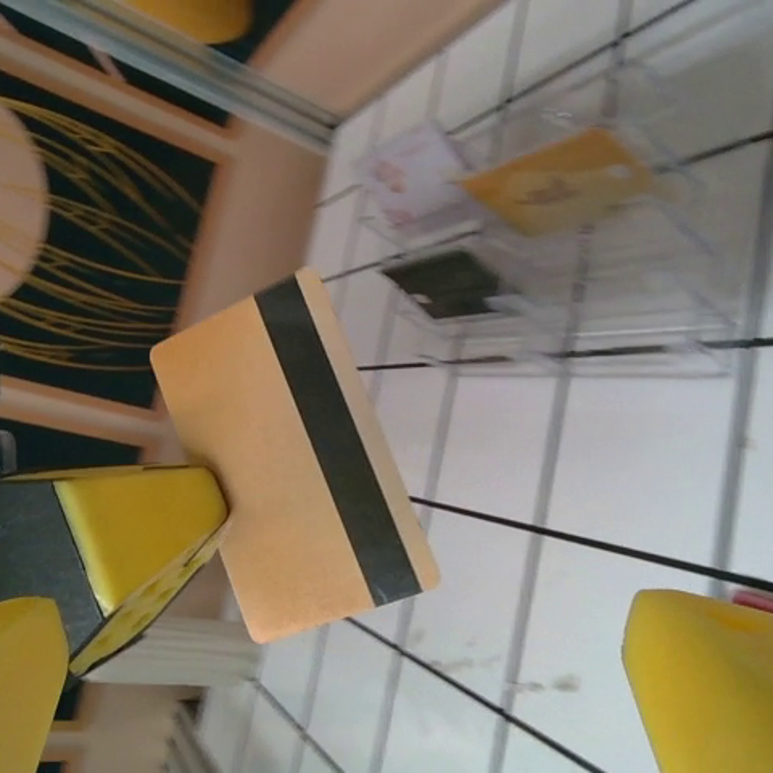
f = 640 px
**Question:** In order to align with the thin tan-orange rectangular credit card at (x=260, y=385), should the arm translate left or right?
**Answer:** left

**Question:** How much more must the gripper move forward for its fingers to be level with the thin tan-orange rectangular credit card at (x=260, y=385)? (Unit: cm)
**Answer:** 8.1

